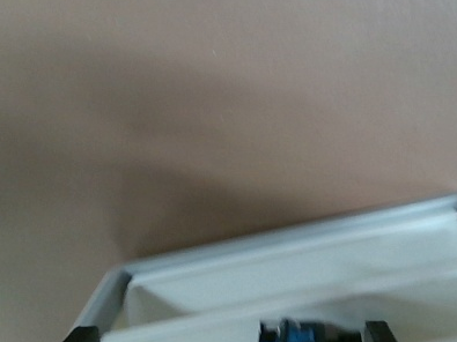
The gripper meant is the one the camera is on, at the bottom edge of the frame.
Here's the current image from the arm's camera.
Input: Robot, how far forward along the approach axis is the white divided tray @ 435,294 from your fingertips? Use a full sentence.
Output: The forward offset of the white divided tray @ 435,294 from the gripper's fingertips along the gripper's pointing direction is 9.0 centimeters.
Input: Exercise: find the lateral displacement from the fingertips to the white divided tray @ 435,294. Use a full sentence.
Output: The left-right offset of the white divided tray @ 435,294 with respect to the end effector is 10.9 centimeters right.
